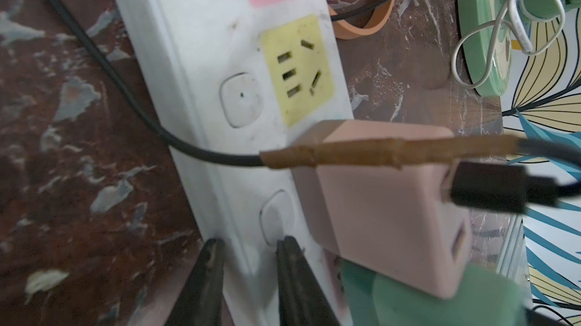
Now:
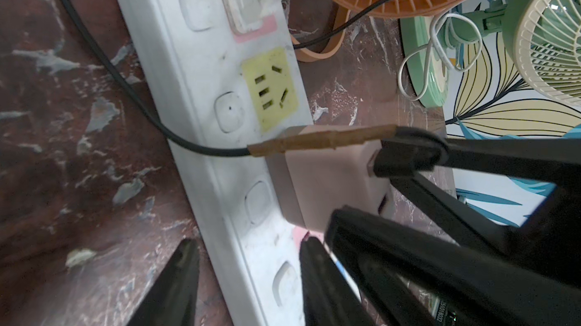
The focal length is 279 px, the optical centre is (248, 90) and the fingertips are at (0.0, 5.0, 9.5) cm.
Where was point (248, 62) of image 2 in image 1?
[269, 34]
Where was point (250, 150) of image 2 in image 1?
[264, 159]
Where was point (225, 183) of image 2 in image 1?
[233, 195]
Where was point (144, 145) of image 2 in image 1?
[133, 138]
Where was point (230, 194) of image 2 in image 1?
[239, 208]
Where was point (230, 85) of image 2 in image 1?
[242, 64]
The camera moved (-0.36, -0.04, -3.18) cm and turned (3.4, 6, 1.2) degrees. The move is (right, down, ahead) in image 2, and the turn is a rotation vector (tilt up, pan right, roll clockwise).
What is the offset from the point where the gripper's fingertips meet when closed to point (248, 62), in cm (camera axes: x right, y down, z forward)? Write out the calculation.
Same point in image 1: (269, 34)
Lens distortion: small
Corrected for the turn = (269, 34) rotated by (-3.4, -6, -1.2) degrees = (239, 51)
Disparity in y = 51 − 62 = -11 px
Pixels from centre = 51 − 90 = -39 px
Depth = (focal length × move down − pixels from centre × move ahead) ÷ disparity = (279 × (-0.04) − (-39) × (-3.18)) ÷ (-11) = (-11.16 − 124.02) ÷ (-11) = -135.18 ÷ (-11) = 12.3 cm
Right of the camera = (x − centre x) × depth ÷ focal length = (248 − 248) × 12.3 ÷ 279 = 0.0 cm
Down from the camera = (y − centre y) × depth ÷ focal length = (62 − 90) × 12.3 ÷ 279 = -1.2 cm
Offset = (right, down, depth) − fingertips = (0.0, -1.2, 12.3) − (0.0, 5.0, 9.5) = (0.0, -6.2, 2.8) cm
Would closing now pinch that exact spot? no
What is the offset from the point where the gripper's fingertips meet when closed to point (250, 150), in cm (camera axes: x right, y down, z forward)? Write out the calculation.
Same point in image 1: (264, 159)
Lens distortion: small
Corrected for the turn = (264, 159) rotated by (-3.4, -6, -1.2) degrees = (236, 177)
Disparity in y = 177 − 150 = 27 px
Pixels from centre = 177 − 90 = 87 px
Depth = (focal length × move down − pixels from centre × move ahead) ÷ disparity = (279 × (-0.04) − 87 × (-3.18)) ÷ 27 = (-11.16 − (-276.66)) ÷ 27 = 265.5 ÷ 27 = 9.8 cm
Right of the camera = (x − centre x) × depth ÷ focal length = (250 − 248) × 9.8 ÷ 279 = 0.1 cm
Down from the camera = (y − centre y) × depth ÷ focal length = (150 − 90) × 9.8 ÷ 279 = 2.1 cm
Offset = (right, down, depth) − fingertips = (0.1, 2.1, 9.8) − (0.0, 5.0, 9.5) = (0.1, -2.9, 0.3) cm
Would closing now pinch that exact spot? no
